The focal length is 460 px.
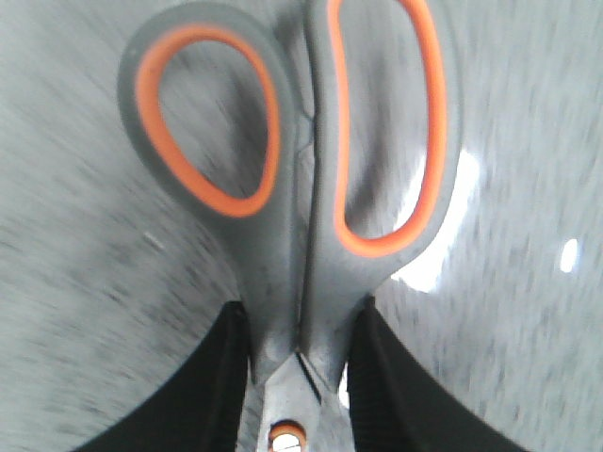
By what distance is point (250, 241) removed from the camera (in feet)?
0.32

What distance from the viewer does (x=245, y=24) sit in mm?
89

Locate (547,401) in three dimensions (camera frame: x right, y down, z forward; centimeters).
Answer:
(8.3, 6.6, 15.9)

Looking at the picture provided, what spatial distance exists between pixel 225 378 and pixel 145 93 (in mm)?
56

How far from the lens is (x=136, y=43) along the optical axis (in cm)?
9.0

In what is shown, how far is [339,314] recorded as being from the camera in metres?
0.10

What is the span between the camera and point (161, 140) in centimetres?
9.4

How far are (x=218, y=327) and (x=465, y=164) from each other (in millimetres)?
102

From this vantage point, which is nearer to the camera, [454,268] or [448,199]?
[448,199]

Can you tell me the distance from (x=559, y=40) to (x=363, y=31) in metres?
0.06

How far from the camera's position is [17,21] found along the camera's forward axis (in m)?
0.16

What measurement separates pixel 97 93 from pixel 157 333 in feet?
0.28

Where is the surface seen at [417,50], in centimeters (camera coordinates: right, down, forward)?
(3.9, -5.2, 15.6)

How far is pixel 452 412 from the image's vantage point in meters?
0.07

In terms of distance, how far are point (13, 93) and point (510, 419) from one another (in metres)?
0.20

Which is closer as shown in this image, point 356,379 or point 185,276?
point 356,379

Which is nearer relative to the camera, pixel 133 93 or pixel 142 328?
pixel 133 93

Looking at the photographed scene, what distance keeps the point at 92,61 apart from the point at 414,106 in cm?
11.0

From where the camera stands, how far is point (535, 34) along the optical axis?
0.504 feet

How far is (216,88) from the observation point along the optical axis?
15.9cm

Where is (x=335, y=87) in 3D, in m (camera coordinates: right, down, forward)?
(0.007, -0.025, 0.095)
